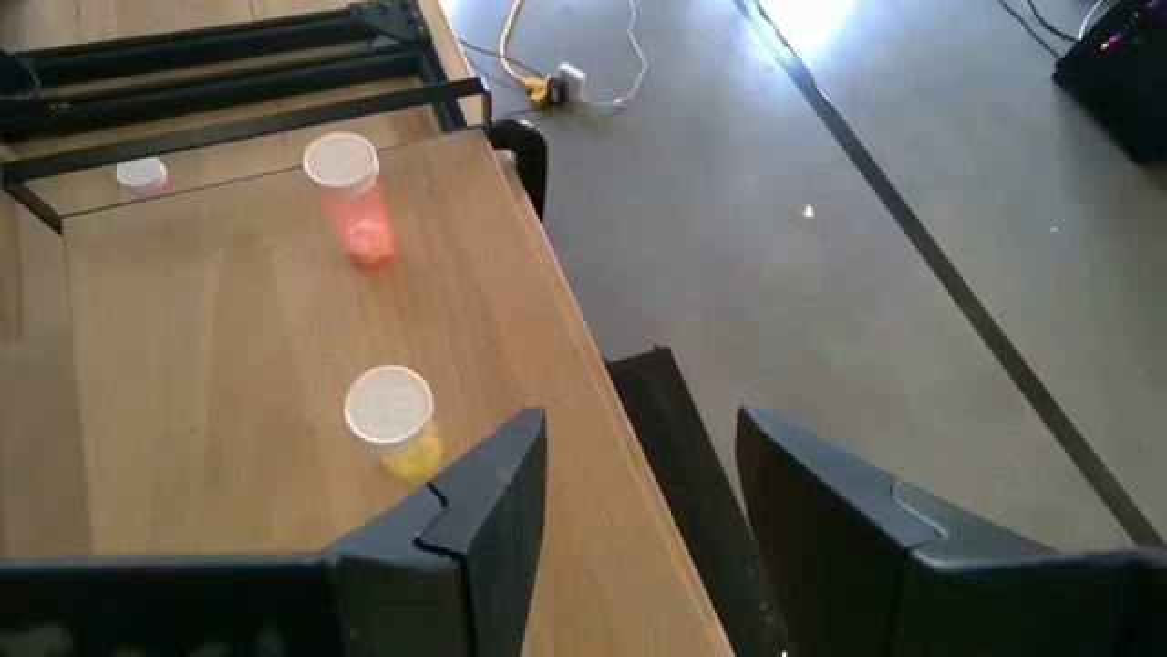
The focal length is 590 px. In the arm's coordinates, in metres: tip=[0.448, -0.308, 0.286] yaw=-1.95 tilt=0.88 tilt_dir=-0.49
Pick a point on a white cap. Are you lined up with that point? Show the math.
White cap: at (391, 398)
Going straight down, the gripper lands at: (574, 550)
Error right in the picture ≈ -0.065 m
Error up in the picture ≈ 0.033 m
Picture right, in the arm's axes = (cos(yaw), sin(yaw)) = (cos(-1.95), sin(-1.95)) = (-0.370, -0.929)
Picture up, in the arm's axes = (-sin(yaw), cos(yaw)) = (0.929, -0.370)
Move = error right * picture right + error up * picture up = -0.065 * (-0.370, -0.929) + 0.033 * (0.929, -0.370) = (0.055, 0.048) m
Goal = tip + move = (0.448, -0.308) + (0.055, 0.048) = (0.503, -0.260) m
Length of the move = sqrt(0.055^2 + 0.048^2) = 0.073 m
Lined up (within 0.02 m)? 0.073 >= 0.02, so no
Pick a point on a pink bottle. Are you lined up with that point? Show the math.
Pink bottle: at (341, 165)
Going straight down, the gripper lands at: (574, 550)
Error right in the picture ≈ -0.098 m
Error up in the picture ≈ 0.124 m
Picture right, in the arm's axes = (cos(yaw), sin(yaw)) = (cos(-1.95), sin(-1.95)) = (-0.370, -0.929)
Picture up, in the arm's axes = (-sin(yaw), cos(yaw)) = (0.929, -0.370)
Move = error right * picture right + error up * picture up = -0.098 * (-0.370, -0.929) + 0.124 * (0.929, -0.370) = (0.151, 0.045) m
Goal = tip + move = (0.448, -0.308) + (0.151, 0.045) = (0.599, -0.263) m
Length of the move = sqrt(0.151^2 + 0.045^2) = 0.158 m
Lined up (within 0.02 m)? 0.158 >= 0.02, so no
